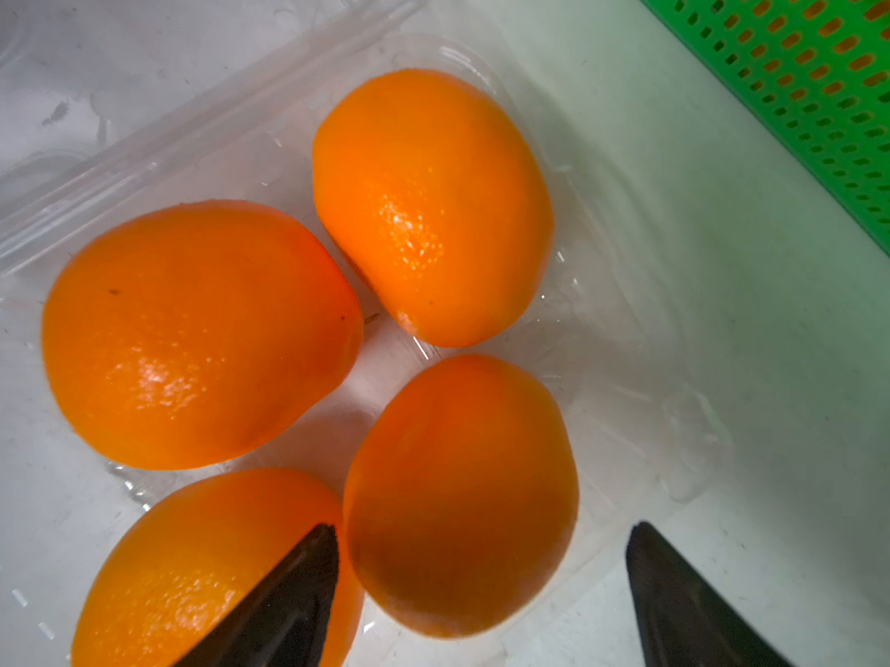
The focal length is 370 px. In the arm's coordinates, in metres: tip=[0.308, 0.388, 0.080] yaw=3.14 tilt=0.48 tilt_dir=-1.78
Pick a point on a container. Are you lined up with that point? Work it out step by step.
Container: at (50, 510)
Going straight down, the gripper lands at: (469, 455)
Error right in the picture ≈ -0.162 m
Error up in the picture ≈ -0.014 m
Picture right, in the arm's axes = (cos(yaw), sin(yaw)) = (cos(3.14), sin(3.14)) = (-1.000, 0.002)
Picture up, in the arm's axes = (-sin(yaw), cos(yaw)) = (-0.002, -1.000)
Move = error right × picture right + error up × picture up = -0.162 × (-1.000, 0.002) + (-0.014) × (-0.002, -1.000) = (0.162, 0.014) m
Goal = tip + move = (0.308, 0.388) + (0.162, 0.014) = (0.470, 0.402) m
Length of the move = √(0.162² + 0.014²) = 0.163 m
Lined up (within 0.02 m)? 0.163 ≥ 0.02, so no
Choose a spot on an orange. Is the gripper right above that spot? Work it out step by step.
Orange: at (432, 195)
Going straight down, the gripper lands at: (469, 455)
Error right in the picture ≈ -0.014 m
Error up in the picture ≈ 0.080 m
Picture right, in the arm's axes = (cos(yaw), sin(yaw)) = (cos(3.14), sin(3.14)) = (-1.000, 0.002)
Picture up, in the arm's axes = (-sin(yaw), cos(yaw)) = (-0.002, -1.000)
Move = error right × picture right + error up × picture up = -0.014 × (-1.000, 0.002) + 0.080 × (-0.002, -1.000) = (0.014, -0.080) m
Goal = tip + move = (0.308, 0.388) + (0.014, -0.080) = (0.322, 0.308) m
Length of the move = √(0.014² + (-0.080)²) = 0.081 m
Lined up (within 0.02 m)? 0.081 ≥ 0.02, so no
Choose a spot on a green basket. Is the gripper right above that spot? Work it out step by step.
Green basket: at (881, 84)
Going straight down, the gripper lands at: (469, 455)
Error right in the picture ≈ 0.129 m
Error up in the picture ≈ 0.125 m
Picture right, in the arm's axes = (cos(yaw), sin(yaw)) = (cos(3.14), sin(3.14)) = (-1.000, 0.002)
Picture up, in the arm's axes = (-sin(yaw), cos(yaw)) = (-0.002, -1.000)
Move = error right × picture right + error up × picture up = 0.129 × (-1.000, 0.002) + 0.125 × (-0.002, -1.000) = (-0.129, -0.125) m
Goal = tip + move = (0.308, 0.388) + (-0.129, -0.125) = (0.179, 0.263) m
Length of the move = √((-0.129)² + (-0.125)²) = 0.180 m
Lined up (within 0.02 m)? 0.180 ≥ 0.02, so no
